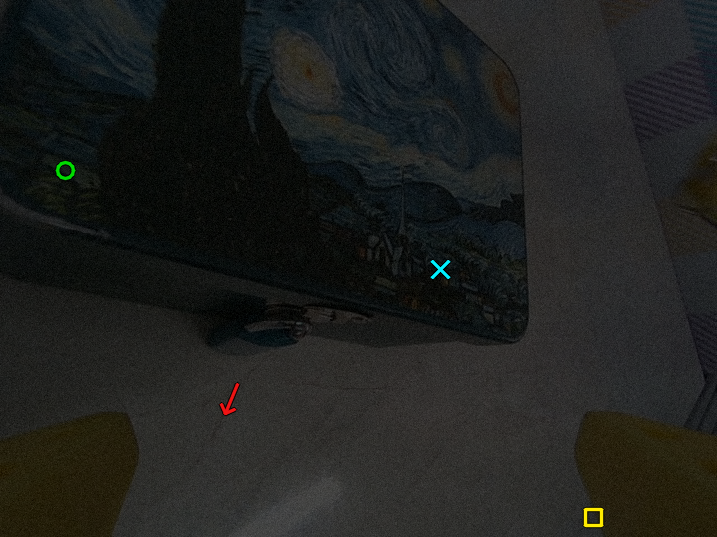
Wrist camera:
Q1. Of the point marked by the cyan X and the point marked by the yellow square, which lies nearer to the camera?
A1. It's the point marked by the cyan X.

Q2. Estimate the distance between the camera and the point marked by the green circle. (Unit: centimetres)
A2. 7.7 centimeters, roughly.

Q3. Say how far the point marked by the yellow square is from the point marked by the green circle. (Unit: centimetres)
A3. It's about 39.5 centimeters.

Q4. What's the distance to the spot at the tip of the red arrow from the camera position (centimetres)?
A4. 16.3 centimeters or so.

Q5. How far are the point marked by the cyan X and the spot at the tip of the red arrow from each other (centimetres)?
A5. Best guess: 9.5 centimeters.

